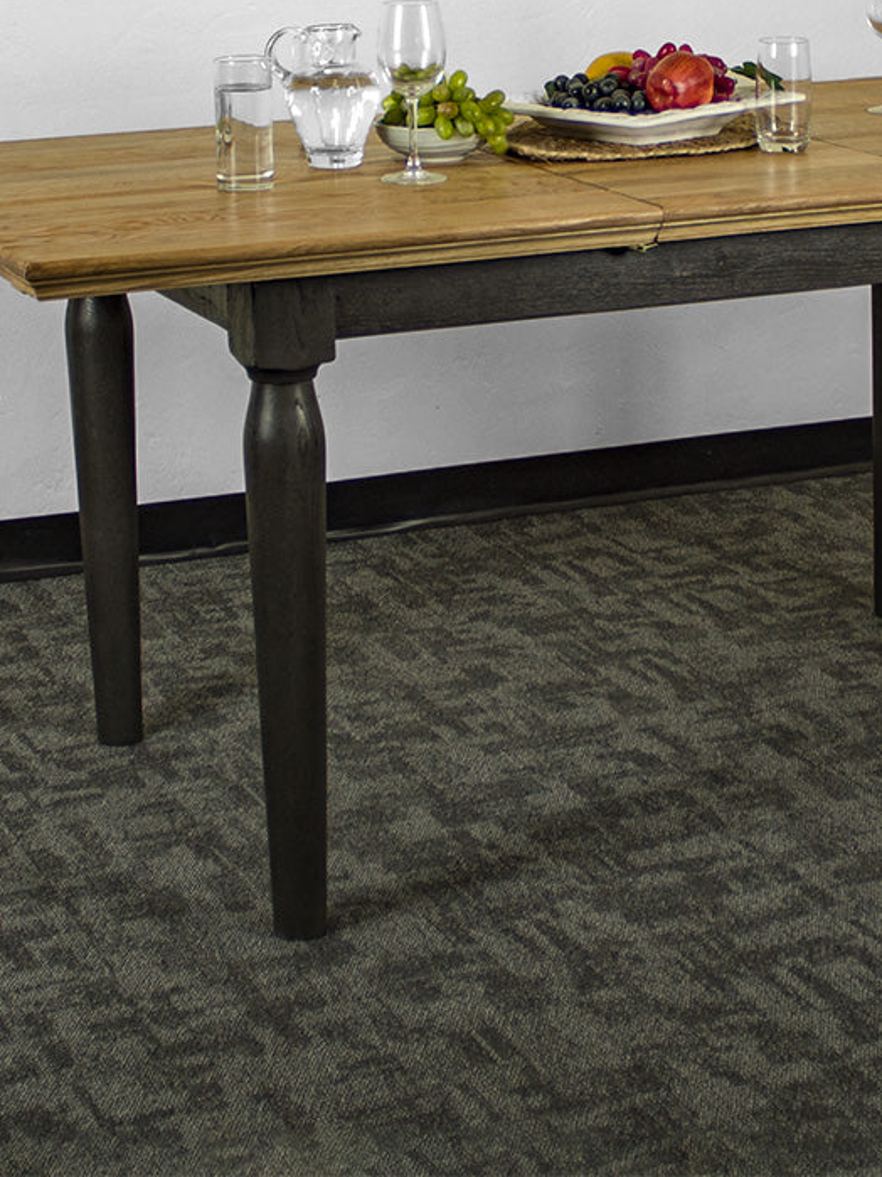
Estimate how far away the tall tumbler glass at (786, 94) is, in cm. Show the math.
Edges: (782, 36), (782, 152)
Real size: about 14.0 cm
Size in the image = 152 - 36 = 116 px
Focal length: about 2160 px
Distance from the camera = focal length * real size / size in the image = 2160 * 14.0 / 116 = 260.7 cm
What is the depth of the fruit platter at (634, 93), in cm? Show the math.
Edges: (507, 108), (755, 68)
Real size: about 30.5 cm
Size in the image = sqrt((755 - 507)^2 + (108 - 68)^2) = 251 px
Distance from the camera = focal length * real size / size in the image = 2160 * 30.5 / 251 = 262.5 cm
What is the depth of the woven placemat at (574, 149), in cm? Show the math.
Edges: (507, 141), (755, 136)
Real size: about 29.8 cm
Size in the image = sqrt((755 - 507)^2 + (141 - 136)^2) = 248 px
Distance from the camera = focal length * real size / size in the image = 2160 * 29.8 / 248 = 259.5 cm
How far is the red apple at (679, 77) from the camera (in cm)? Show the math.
Edges: (644, 82), (715, 82)
Real size: about 8.6 cm
Size in the image = 715 - 644 = 71 px
Distance from the camera = focal length * real size / size in the image = 2160 * 8.6 / 71 = 261.6 cm
